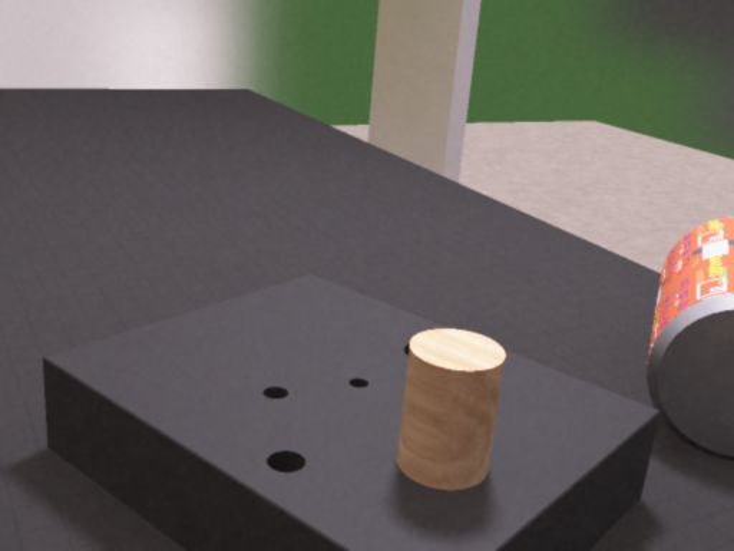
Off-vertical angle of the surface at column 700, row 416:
0 deg
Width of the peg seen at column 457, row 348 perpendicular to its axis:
2.5 centimeters
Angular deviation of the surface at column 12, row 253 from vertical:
90 deg
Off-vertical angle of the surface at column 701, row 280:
53 deg
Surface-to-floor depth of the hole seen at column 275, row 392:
0.4 centimeters
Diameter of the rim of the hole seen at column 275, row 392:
0.8 centimeters
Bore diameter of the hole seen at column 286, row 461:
1.1 centimeters
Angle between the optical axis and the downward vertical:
70 deg
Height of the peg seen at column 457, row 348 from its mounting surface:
3.5 centimeters
